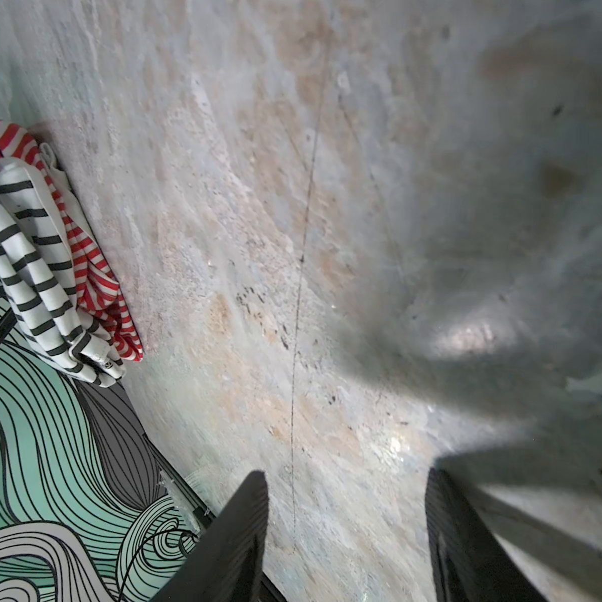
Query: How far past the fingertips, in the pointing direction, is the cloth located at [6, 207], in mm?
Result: 164 millimeters.
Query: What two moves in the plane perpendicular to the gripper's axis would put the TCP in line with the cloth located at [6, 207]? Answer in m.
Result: Left 0.220 meters, up 0.036 meters.
